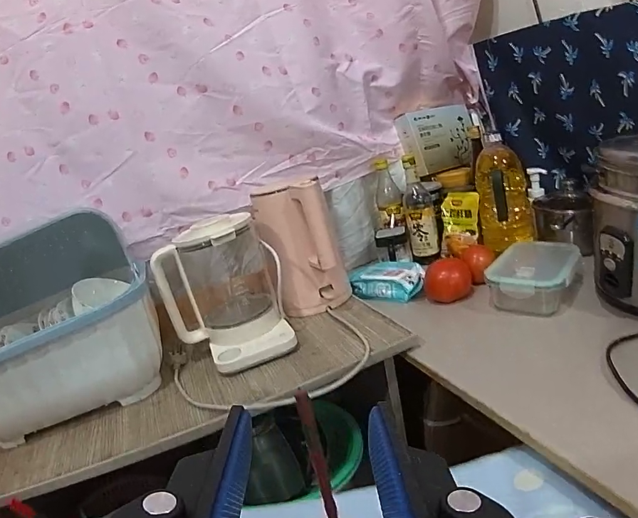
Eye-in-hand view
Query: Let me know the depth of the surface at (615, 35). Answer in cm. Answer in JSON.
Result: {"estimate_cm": 65.5}
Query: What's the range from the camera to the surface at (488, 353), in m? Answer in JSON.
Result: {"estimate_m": 0.604}
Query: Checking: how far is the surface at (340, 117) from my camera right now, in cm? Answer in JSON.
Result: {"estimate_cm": 98.8}
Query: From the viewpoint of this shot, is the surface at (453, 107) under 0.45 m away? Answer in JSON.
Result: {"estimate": false}
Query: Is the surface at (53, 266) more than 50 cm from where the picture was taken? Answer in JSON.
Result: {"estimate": true}
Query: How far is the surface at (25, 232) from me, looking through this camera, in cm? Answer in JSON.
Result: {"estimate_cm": 63.2}
